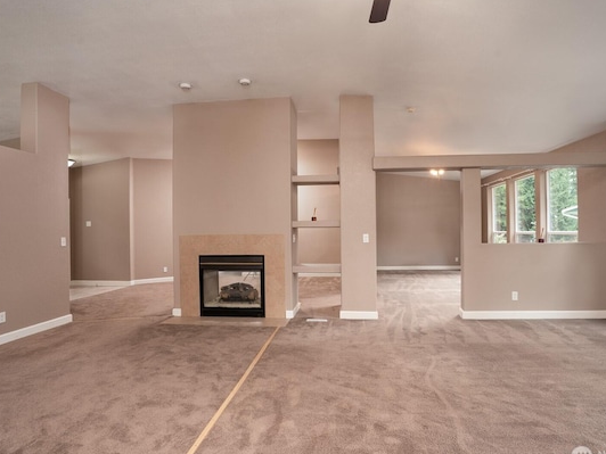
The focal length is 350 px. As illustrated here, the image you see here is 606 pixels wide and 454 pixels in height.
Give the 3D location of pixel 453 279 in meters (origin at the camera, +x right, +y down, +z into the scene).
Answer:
(3.85, 1.33, 8.84)

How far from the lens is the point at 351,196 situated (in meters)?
4.90

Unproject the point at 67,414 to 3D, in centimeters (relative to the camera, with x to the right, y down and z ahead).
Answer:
(-156, 125, 235)

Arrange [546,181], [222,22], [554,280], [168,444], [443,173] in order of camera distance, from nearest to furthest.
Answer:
[168,444] < [222,22] < [554,280] < [546,181] < [443,173]

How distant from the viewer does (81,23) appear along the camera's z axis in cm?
312

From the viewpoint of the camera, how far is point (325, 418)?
2.25 m

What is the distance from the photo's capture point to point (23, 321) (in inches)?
168

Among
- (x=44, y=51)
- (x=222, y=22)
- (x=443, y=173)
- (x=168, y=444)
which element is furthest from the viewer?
(x=443, y=173)

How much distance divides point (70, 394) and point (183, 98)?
3769mm

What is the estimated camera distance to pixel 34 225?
4440mm

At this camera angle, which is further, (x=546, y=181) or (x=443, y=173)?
(x=443, y=173)

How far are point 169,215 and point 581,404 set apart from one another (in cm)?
884

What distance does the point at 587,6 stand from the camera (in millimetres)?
2713

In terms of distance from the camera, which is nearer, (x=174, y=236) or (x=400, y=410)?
(x=400, y=410)

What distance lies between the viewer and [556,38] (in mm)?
3167

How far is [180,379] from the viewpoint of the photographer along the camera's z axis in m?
2.90

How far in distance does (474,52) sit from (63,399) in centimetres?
467

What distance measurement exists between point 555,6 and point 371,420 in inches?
133

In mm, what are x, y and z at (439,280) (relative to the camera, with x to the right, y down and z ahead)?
(3384, 1329, 8632)

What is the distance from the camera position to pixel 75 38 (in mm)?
3360

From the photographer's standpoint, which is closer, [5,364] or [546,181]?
[5,364]

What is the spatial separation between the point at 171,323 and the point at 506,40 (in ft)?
16.3

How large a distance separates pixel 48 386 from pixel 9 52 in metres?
3.28
